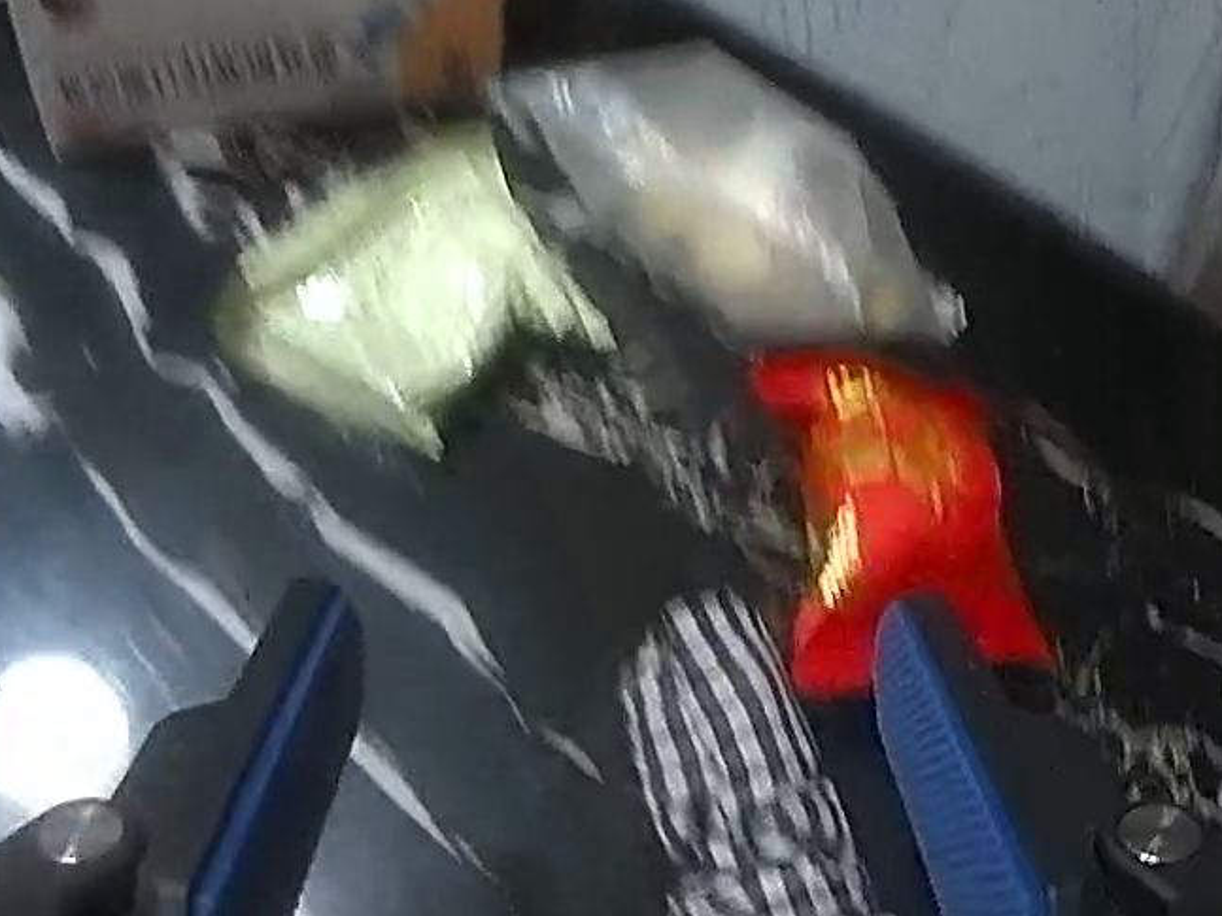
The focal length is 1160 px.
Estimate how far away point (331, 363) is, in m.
0.219
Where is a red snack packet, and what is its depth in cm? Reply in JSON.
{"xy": [879, 495], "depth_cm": 18.6}
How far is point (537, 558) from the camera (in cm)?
21.0
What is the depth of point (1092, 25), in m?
0.462
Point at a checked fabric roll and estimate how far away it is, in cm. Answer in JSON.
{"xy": [784, 901], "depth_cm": 14.4}
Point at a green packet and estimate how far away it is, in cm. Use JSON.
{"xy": [407, 297], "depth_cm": 22.8}
